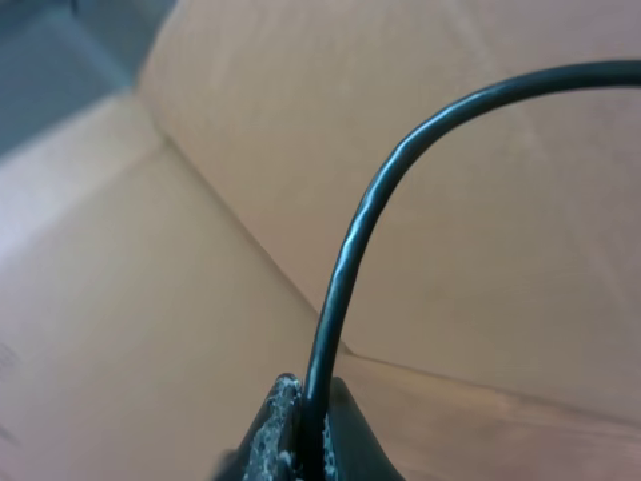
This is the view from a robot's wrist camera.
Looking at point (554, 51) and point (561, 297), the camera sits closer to point (554, 51).
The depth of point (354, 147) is 52.8 cm.
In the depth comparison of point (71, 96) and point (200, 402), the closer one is point (200, 402).
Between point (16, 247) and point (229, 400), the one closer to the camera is point (16, 247).
